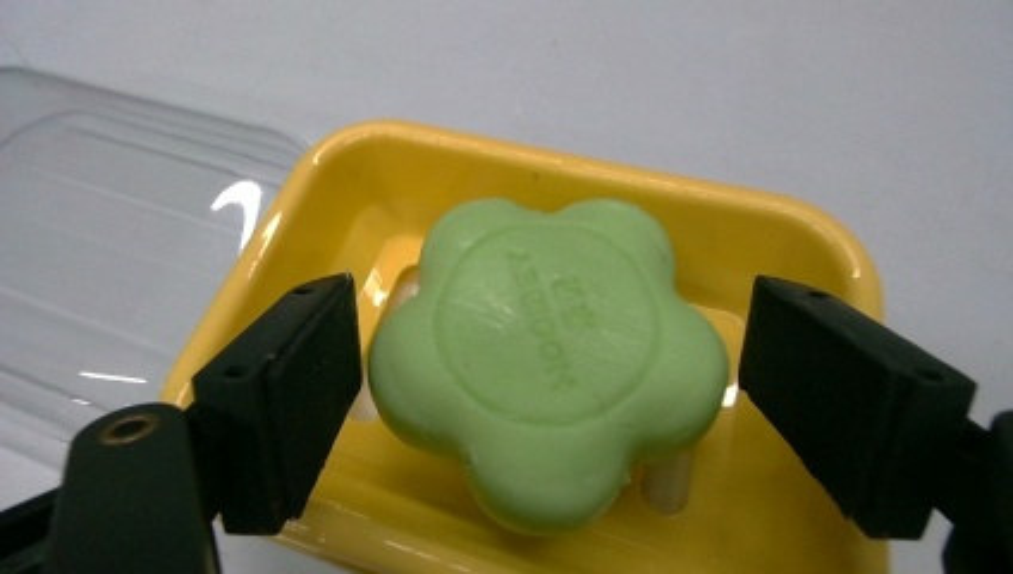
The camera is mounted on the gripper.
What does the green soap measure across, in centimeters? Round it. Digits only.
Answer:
6
